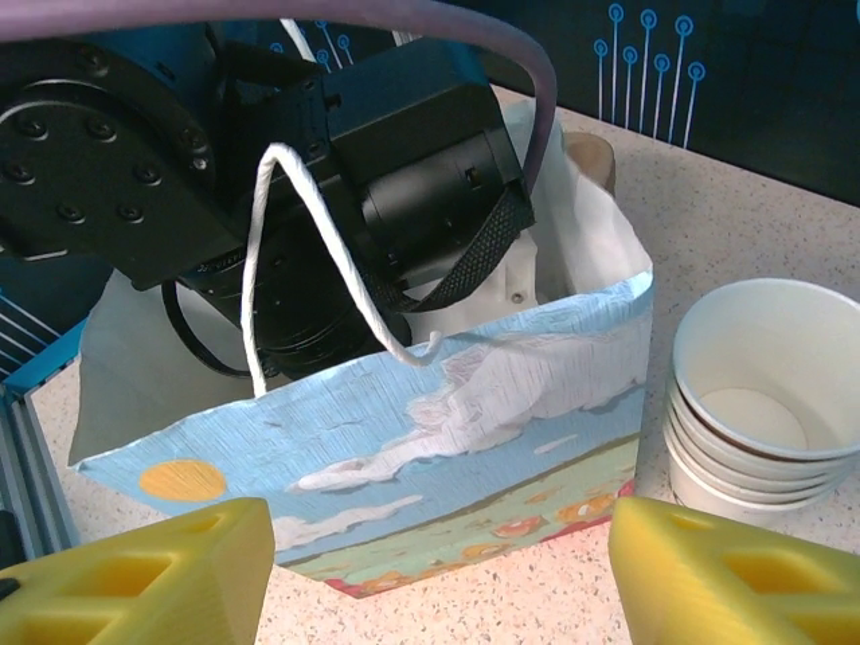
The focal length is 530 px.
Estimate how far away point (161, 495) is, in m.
0.206
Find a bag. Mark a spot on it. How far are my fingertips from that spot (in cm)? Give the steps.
Where the fingertips would meet: at (439, 523), depth ≈ 9.3 cm
Bag: at (398, 473), depth ≈ 22.2 cm
Forward = object depth − fingertip depth = 22.2 − 9.3 = 12.9 cm
Right of the fingertips ≈ -1.6 cm
Down from the fingertips ≈ 2.7 cm
Distance = √(forward² + right² + down²) = √(12.9² + (-1.6)² + 2.7²) = 13.3 cm
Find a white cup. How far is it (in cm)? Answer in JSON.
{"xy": [766, 355], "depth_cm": 27.6}
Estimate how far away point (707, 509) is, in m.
0.300
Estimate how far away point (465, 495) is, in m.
0.259
